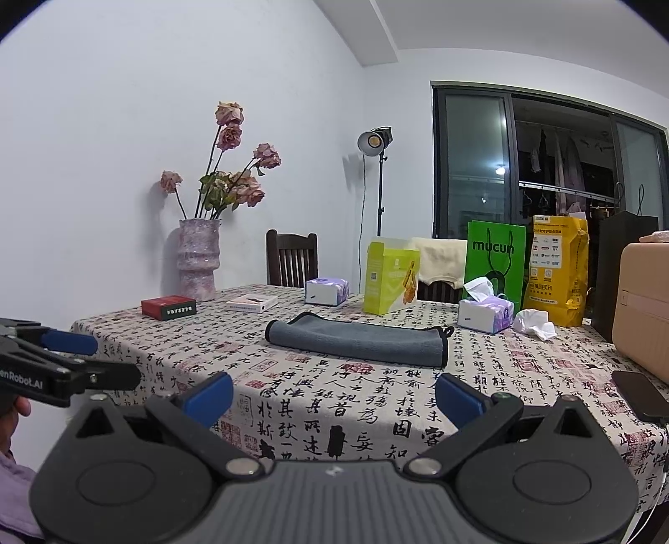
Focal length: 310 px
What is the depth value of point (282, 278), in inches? 55 inches
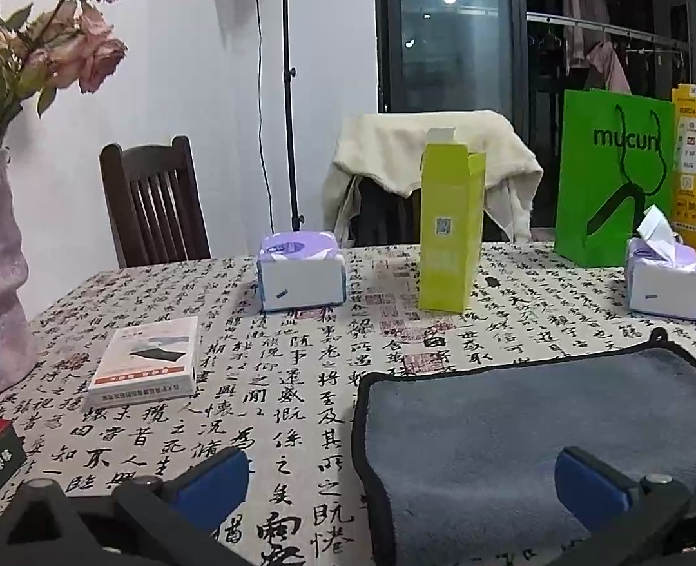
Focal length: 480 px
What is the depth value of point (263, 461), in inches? 12 inches
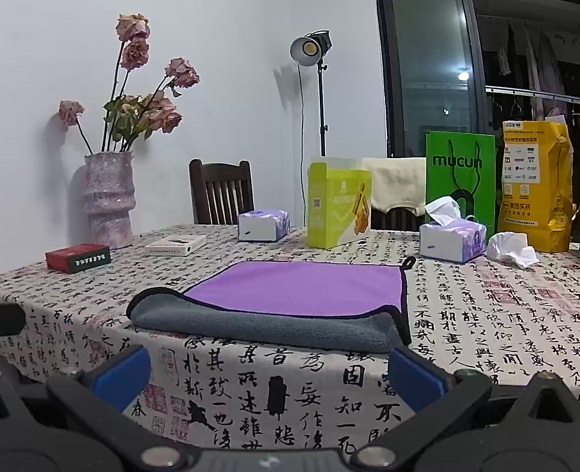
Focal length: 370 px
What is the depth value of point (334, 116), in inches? 90 inches
